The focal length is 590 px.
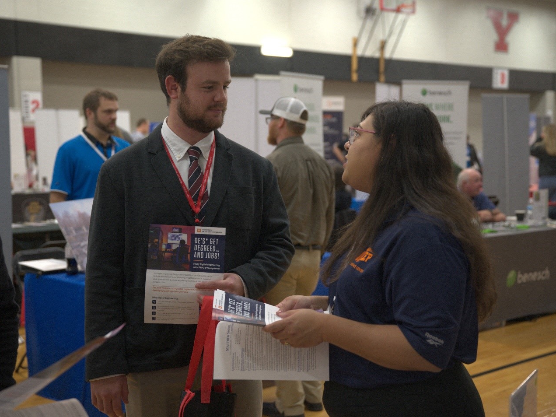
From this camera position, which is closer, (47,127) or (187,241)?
(187,241)

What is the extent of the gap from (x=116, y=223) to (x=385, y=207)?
2.40ft

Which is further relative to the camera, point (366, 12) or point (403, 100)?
point (366, 12)

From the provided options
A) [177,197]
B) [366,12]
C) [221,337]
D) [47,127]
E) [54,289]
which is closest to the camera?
[221,337]

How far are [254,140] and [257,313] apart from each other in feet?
15.8

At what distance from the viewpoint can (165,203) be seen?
63.3 inches

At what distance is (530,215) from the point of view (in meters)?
5.73

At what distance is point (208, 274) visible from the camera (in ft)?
5.27

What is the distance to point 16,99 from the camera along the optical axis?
960cm

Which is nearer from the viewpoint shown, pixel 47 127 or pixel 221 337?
pixel 221 337

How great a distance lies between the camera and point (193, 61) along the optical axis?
1.65 m

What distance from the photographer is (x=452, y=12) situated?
15270mm

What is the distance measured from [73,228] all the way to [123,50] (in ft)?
27.6

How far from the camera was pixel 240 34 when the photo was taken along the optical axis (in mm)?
11989

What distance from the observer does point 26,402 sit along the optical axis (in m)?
3.36

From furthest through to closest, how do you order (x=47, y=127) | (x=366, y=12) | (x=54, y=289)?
1. (x=366, y=12)
2. (x=47, y=127)
3. (x=54, y=289)

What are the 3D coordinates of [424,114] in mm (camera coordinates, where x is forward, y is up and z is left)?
(1389, 221, -345)

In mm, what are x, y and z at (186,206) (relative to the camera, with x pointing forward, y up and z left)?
(1624, 5, 254)

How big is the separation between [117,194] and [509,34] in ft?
57.0

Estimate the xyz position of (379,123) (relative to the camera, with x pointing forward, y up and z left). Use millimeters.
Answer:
(1404, 204, -243)

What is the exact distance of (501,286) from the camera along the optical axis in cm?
493

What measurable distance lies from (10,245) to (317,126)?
3.47 meters

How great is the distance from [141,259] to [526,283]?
4.44m
